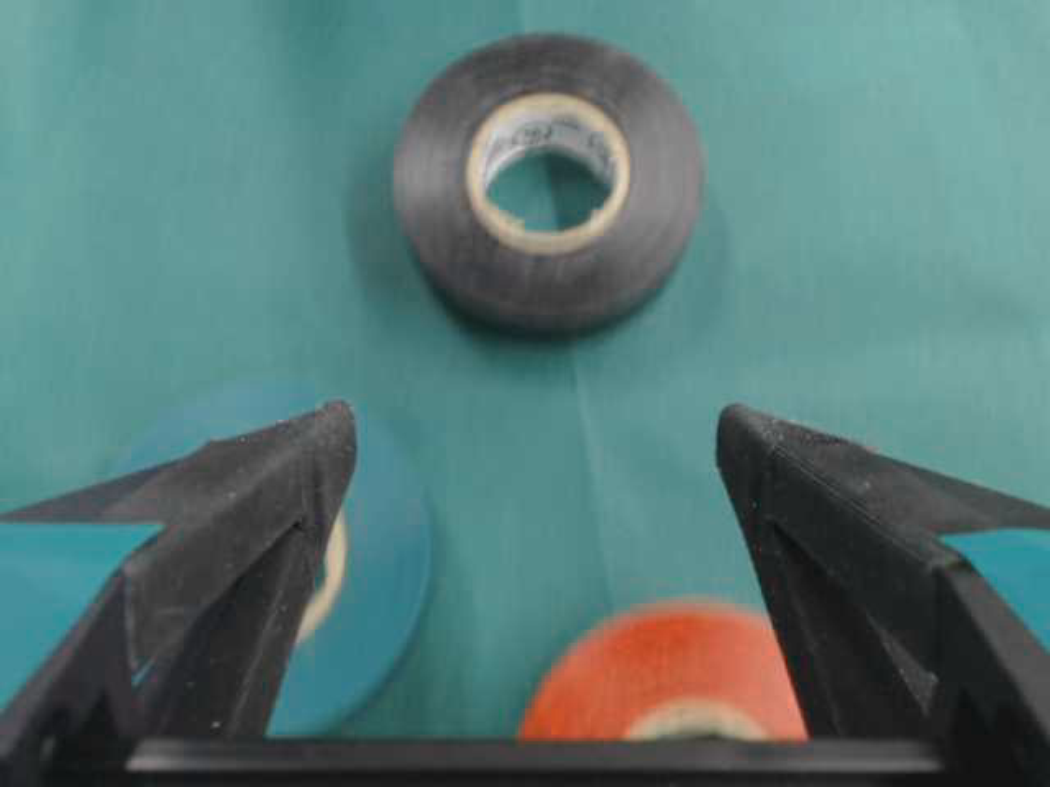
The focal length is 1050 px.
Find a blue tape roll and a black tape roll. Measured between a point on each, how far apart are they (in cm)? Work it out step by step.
Blue tape roll: pixel (337, 668), depth ≈ 20.4 cm
Black tape roll: pixel (527, 94), depth ≈ 23.3 cm
Offset in the image plane ≈ 12.6 cm
Depth offset = 23.3 − 20.4 = 2.9 cm
Total distance = √(offset in the image plane² + depth offset²) = √(12.6² + 2.9²) = 12.9 cm
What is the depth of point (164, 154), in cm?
25.5
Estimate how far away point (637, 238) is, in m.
0.227
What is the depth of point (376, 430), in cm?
21.8
